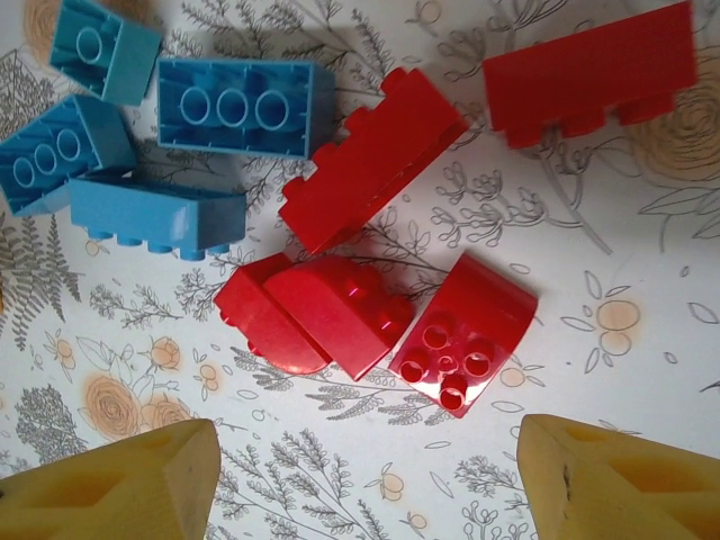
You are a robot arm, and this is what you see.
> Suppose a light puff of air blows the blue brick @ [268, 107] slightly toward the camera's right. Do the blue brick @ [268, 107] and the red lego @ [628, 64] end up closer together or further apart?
closer together
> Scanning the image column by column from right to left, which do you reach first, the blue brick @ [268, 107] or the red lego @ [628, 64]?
the red lego
